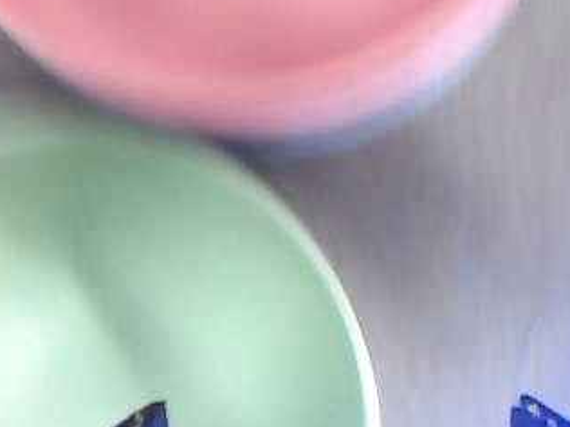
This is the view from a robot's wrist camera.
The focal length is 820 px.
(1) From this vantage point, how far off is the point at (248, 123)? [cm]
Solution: The depth is 20.3 cm.
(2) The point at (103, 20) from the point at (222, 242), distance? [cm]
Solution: Roughly 6.7 cm in a straight line.
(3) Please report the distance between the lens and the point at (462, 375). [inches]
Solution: Maybe 10.2 in.
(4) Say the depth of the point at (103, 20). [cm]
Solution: About 22.5 cm from the camera.
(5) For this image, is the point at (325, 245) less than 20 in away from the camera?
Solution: yes
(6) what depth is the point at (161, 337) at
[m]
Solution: Around 0.256 m.
